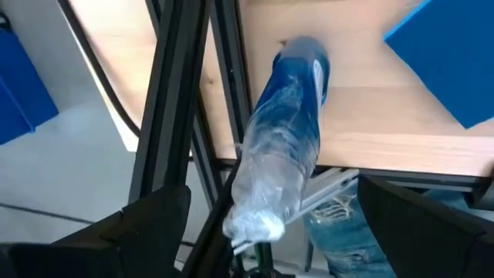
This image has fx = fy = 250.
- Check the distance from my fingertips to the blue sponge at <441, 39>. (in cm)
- 17.5 cm
